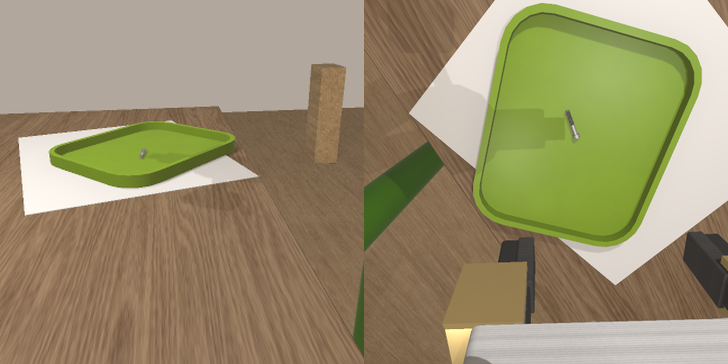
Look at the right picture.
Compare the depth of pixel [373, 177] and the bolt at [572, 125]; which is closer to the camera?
bolt at [572, 125]

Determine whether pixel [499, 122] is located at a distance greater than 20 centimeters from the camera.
Yes

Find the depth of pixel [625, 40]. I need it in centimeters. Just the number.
32.7

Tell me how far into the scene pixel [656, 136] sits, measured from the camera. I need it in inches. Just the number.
14.5

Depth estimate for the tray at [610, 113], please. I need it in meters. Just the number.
0.356

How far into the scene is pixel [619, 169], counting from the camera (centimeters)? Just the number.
38.3

